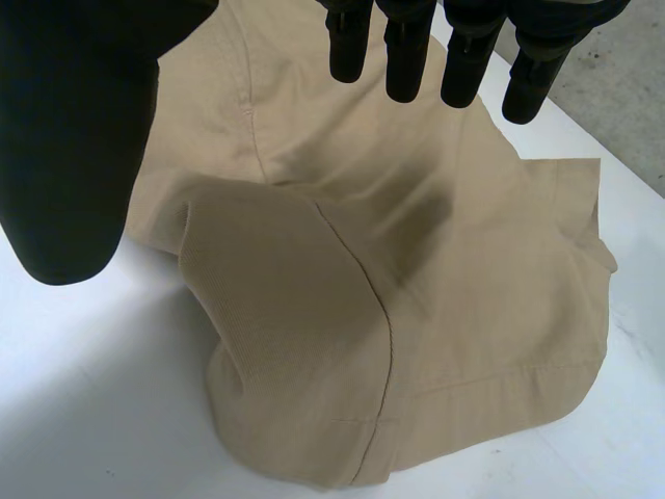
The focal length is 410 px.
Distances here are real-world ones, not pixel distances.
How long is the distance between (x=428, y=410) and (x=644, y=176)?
0.604 meters

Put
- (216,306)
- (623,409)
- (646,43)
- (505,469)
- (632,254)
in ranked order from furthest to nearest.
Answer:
1. (646,43)
2. (632,254)
3. (623,409)
4. (505,469)
5. (216,306)

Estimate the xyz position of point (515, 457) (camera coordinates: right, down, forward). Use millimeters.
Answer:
(97, 110, 210)

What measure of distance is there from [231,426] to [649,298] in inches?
15.93

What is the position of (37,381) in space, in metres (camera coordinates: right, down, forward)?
(-0.104, 0.048, 0.145)

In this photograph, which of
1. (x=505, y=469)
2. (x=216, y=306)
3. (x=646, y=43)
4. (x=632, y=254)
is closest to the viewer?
(x=216, y=306)

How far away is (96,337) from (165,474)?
0.192 ft

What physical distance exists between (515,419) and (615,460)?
80mm

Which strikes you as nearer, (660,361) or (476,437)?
(476,437)

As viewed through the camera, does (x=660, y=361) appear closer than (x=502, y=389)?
No

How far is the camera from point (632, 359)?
0.311 metres

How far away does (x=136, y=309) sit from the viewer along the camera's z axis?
17.2cm

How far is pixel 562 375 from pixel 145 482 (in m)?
0.219

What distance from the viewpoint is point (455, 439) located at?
0.200m

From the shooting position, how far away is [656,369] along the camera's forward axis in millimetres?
318

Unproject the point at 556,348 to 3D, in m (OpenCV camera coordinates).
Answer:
(0.133, 0.060, 0.237)

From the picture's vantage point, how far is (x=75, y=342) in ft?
0.512

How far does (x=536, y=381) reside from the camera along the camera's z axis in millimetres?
230

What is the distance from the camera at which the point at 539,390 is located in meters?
0.229

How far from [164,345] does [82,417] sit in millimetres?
37

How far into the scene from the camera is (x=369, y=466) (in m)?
0.168

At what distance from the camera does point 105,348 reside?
159mm

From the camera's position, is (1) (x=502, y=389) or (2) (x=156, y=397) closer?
(2) (x=156, y=397)
